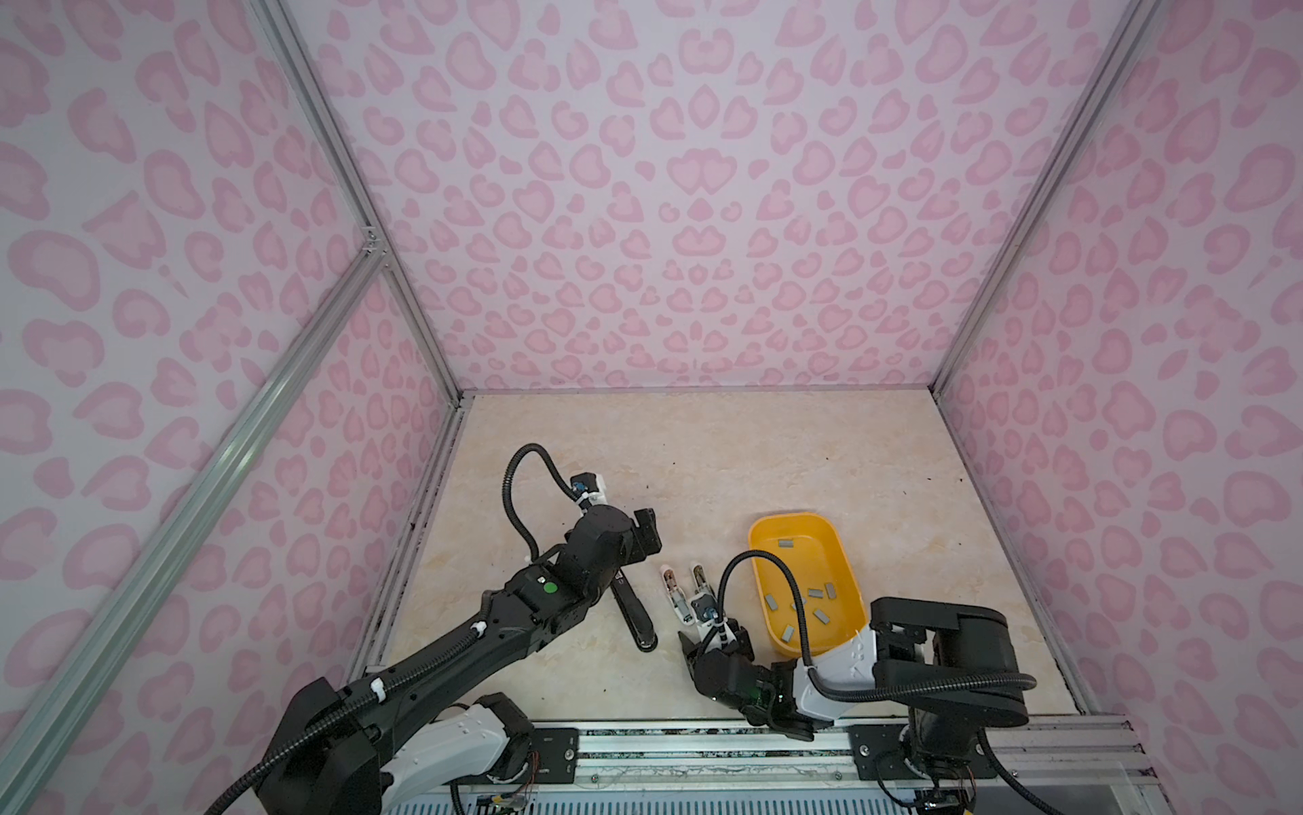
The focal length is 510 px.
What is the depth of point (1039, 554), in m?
0.96
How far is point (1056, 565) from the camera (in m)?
0.92
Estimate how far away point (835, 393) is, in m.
1.24
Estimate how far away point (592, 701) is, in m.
0.80
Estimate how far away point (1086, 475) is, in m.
0.86
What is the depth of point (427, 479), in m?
1.13
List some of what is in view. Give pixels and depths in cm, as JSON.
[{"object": "pink mini stapler", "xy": [666, 572], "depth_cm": 86.9}]
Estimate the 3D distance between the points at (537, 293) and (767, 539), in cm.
68.7
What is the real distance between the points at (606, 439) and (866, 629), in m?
0.73
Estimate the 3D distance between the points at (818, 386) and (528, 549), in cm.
87.9
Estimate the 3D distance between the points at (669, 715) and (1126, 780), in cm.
66.0
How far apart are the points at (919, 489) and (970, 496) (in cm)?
10.3
